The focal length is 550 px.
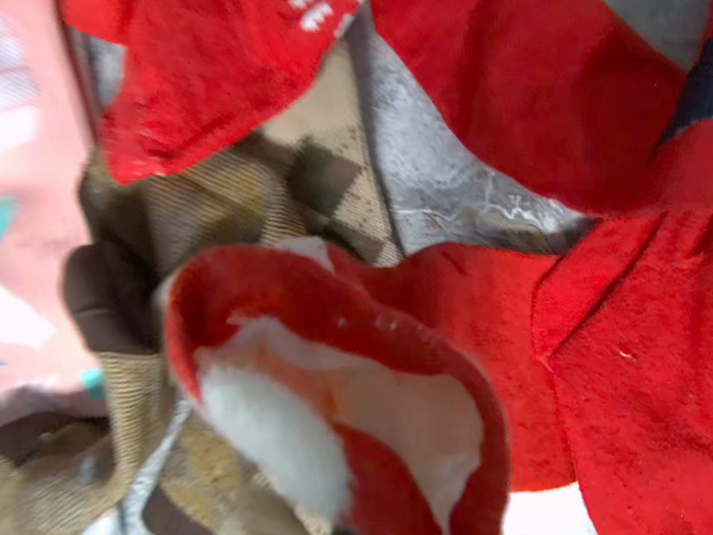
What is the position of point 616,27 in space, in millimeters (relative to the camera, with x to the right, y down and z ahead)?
(94, -81, 190)

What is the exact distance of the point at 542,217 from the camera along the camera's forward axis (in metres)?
0.212

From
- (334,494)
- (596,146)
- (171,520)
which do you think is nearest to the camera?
(334,494)

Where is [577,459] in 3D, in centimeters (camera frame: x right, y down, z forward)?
(8.0, 6.4, 20.1)

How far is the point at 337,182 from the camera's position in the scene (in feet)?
0.720

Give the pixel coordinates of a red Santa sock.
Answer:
[358,391]

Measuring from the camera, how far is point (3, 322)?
0.810 ft

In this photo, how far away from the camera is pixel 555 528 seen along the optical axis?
226mm

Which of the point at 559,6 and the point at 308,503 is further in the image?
the point at 559,6

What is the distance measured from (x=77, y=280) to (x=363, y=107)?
0.123m

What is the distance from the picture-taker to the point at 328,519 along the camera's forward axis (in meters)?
0.080

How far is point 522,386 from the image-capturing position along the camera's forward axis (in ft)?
0.680

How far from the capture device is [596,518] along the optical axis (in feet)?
0.665

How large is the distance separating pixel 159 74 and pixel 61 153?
72 mm

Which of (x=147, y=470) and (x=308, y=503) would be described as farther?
(x=147, y=470)

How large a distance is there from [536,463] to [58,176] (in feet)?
0.746

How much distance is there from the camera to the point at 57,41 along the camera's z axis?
240 millimetres

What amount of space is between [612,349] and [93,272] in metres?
0.186
